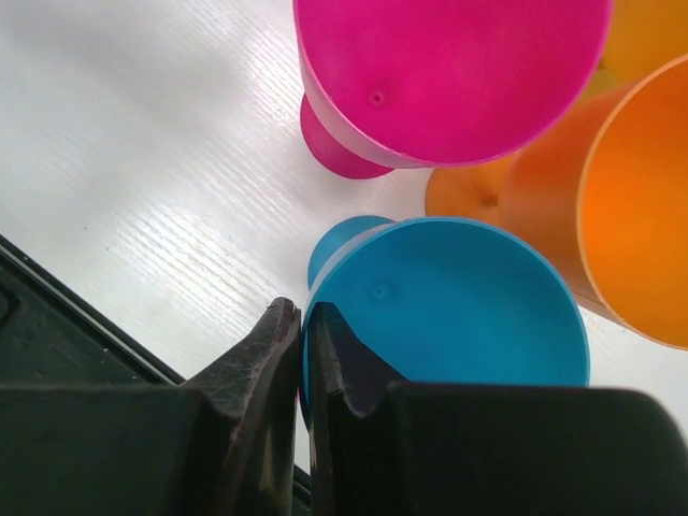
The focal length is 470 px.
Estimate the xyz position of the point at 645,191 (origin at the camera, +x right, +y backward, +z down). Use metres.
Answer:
(0.119, -0.191, -0.026)

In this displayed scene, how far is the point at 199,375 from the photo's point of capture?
86 mm

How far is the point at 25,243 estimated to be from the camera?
0.890ft

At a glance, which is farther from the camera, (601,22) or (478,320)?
(478,320)

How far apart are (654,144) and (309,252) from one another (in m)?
0.180

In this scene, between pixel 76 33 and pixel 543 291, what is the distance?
0.935ft

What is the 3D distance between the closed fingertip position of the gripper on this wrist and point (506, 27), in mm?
116

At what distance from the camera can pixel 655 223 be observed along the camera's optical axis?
0.618 ft

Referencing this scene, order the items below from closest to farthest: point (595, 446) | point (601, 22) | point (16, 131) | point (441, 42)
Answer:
1. point (595, 446)
2. point (601, 22)
3. point (441, 42)
4. point (16, 131)

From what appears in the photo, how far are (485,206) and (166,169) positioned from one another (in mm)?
195

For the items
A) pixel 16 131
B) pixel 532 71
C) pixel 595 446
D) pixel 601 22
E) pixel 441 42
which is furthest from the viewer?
pixel 16 131

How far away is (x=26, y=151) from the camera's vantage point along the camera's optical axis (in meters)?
0.265

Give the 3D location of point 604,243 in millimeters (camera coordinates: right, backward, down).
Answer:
(108, -200, -6)

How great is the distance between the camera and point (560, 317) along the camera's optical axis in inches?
5.29

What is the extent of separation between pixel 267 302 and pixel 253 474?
232mm

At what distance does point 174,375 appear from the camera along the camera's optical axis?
0.290 meters

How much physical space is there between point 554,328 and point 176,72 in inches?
9.61

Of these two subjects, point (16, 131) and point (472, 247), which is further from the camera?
point (16, 131)

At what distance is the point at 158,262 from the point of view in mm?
280

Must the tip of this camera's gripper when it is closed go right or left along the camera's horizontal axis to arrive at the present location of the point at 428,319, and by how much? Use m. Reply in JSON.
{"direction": "right", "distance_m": 0.042}

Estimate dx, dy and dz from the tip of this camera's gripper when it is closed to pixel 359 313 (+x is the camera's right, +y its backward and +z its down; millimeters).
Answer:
(18, -15, 2)

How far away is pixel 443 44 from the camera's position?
0.613ft

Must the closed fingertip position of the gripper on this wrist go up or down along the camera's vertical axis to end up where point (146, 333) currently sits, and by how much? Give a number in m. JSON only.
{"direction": "down", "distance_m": 0.030}

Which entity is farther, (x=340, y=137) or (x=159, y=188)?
(x=159, y=188)

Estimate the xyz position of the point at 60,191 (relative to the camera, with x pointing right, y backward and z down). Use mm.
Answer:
(-173, -270, -40)

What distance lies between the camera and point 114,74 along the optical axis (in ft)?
0.867
